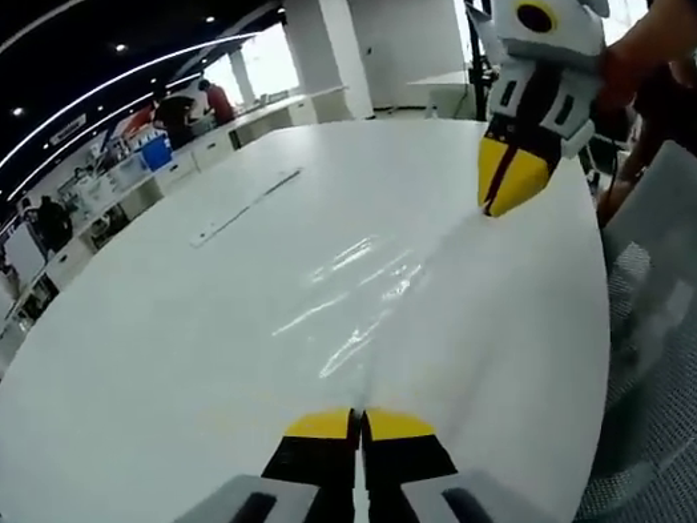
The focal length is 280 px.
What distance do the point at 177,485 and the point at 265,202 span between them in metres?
0.486

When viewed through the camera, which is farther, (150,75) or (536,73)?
(150,75)

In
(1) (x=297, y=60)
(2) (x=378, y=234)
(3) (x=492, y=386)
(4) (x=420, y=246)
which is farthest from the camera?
(1) (x=297, y=60)

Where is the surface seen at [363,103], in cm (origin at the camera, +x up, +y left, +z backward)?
(272.7, -25.1, -430.1)

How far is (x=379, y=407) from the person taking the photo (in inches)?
7.32

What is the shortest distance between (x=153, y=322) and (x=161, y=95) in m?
7.061

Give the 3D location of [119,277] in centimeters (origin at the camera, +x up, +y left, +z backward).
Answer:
(-2.8, 51.7, -47.7)

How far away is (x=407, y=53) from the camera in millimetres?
3897

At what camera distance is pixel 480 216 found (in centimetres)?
33.9

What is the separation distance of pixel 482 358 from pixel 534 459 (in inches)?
3.67

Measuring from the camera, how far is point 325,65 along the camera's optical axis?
12.157 ft

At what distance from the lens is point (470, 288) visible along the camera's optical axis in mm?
252

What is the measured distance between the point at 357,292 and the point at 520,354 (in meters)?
0.168

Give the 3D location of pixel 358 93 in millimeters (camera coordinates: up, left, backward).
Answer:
(2823, -155, -4140)

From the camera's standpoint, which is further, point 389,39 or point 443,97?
point 389,39

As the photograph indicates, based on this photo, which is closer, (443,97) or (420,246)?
(420,246)

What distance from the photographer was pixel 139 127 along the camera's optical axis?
436.6 cm

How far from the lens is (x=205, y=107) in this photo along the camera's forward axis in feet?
11.620

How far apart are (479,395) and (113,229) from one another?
492.3cm

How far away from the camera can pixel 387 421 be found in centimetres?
9.0

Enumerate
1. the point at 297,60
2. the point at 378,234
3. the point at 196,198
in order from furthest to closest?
the point at 297,60 > the point at 196,198 > the point at 378,234

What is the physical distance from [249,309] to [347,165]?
0.393 meters

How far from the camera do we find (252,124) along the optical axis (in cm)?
291.8
